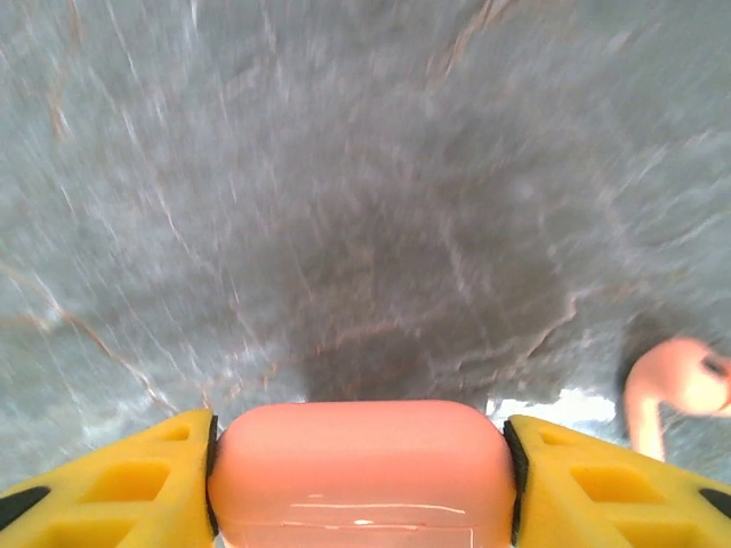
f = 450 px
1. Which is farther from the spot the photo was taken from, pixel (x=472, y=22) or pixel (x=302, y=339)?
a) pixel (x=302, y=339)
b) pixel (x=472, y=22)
a) pixel (x=302, y=339)
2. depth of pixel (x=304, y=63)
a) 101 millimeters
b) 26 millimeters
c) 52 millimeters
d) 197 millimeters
a) 101 millimeters
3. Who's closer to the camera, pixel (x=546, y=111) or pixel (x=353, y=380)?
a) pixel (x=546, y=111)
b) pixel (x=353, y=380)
a) pixel (x=546, y=111)
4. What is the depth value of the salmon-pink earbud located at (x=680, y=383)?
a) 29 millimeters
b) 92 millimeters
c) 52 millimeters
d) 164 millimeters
b) 92 millimeters
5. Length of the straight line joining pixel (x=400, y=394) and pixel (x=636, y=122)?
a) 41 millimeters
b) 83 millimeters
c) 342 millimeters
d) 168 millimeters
b) 83 millimeters
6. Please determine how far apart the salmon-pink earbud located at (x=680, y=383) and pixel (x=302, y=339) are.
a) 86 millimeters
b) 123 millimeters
a) 86 millimeters
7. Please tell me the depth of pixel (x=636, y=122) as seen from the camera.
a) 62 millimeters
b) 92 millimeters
b) 92 millimeters
